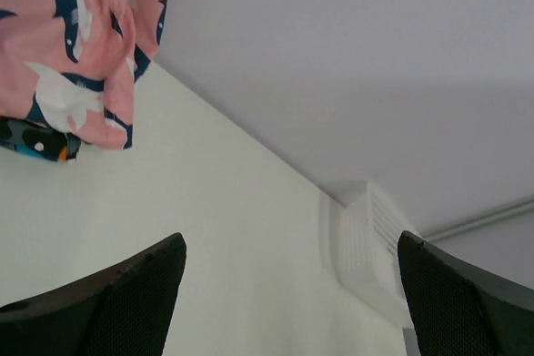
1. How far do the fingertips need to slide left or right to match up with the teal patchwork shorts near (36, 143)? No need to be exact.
Left by 0.25 m
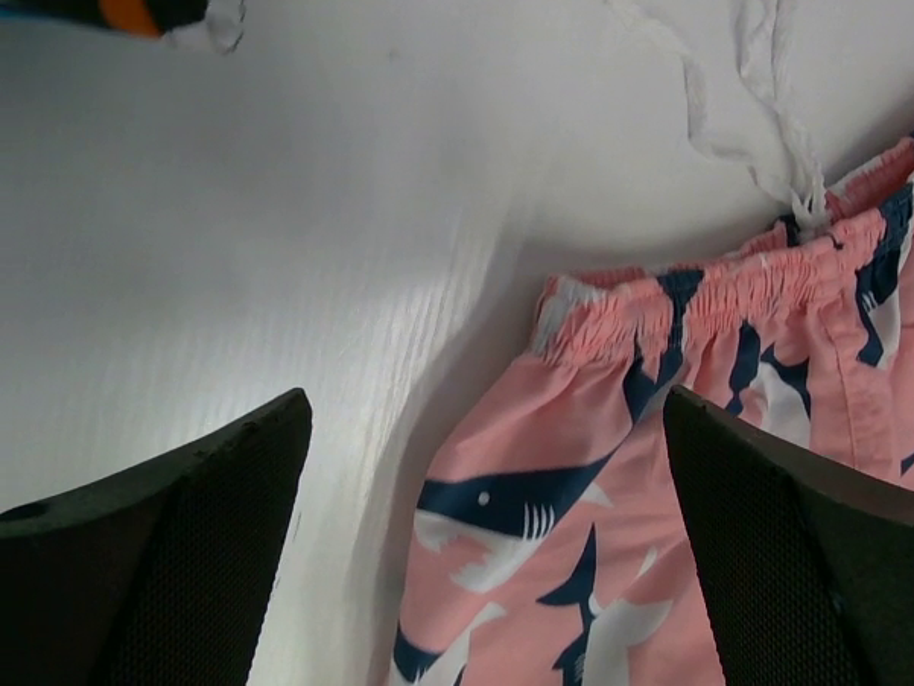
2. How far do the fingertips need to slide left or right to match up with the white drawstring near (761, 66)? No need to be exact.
Right by 0.10 m
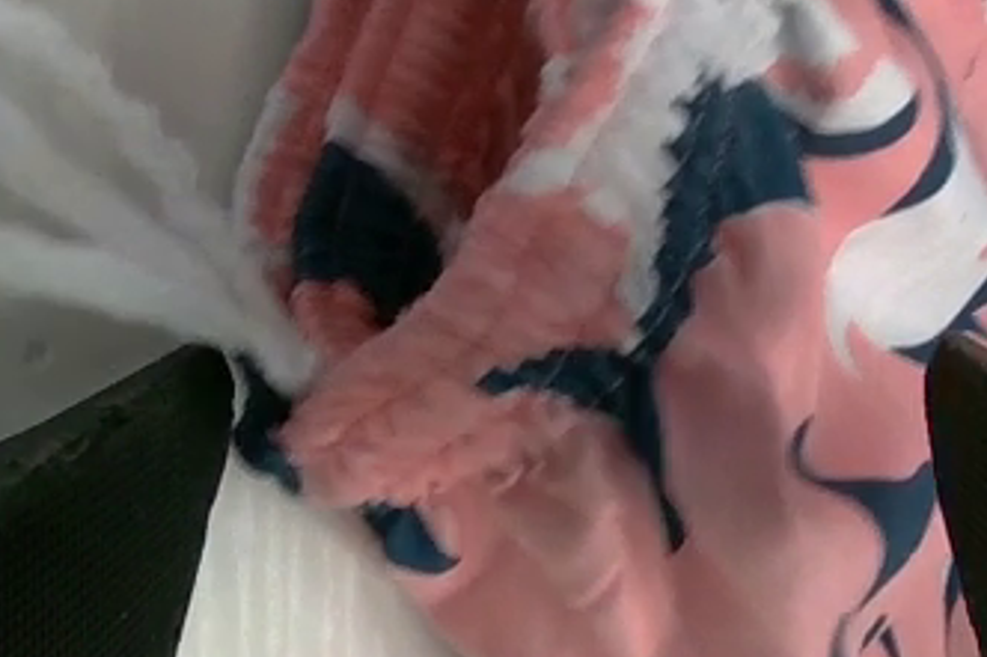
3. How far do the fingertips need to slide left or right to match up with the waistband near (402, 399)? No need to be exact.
Left by 0.02 m
